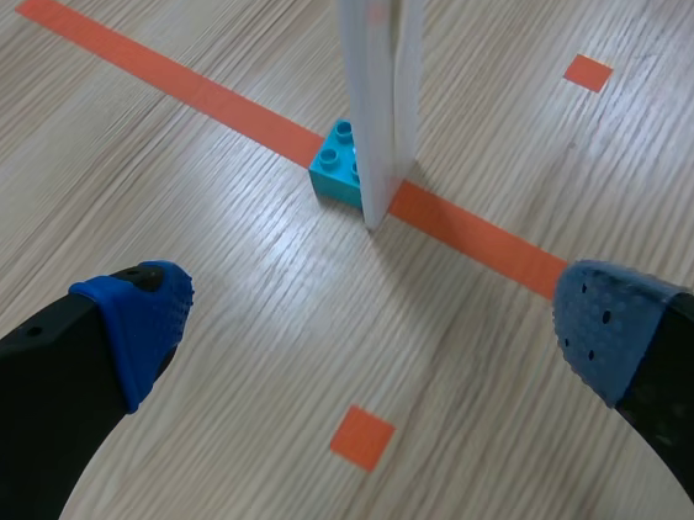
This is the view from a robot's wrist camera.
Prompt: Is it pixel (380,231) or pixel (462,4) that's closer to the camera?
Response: Pixel (380,231).

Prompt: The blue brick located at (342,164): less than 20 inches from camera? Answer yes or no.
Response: Yes.

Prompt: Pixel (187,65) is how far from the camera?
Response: 10.9 inches.

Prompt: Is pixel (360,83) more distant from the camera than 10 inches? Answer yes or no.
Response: No.

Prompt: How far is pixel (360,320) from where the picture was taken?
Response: 8.3 inches.

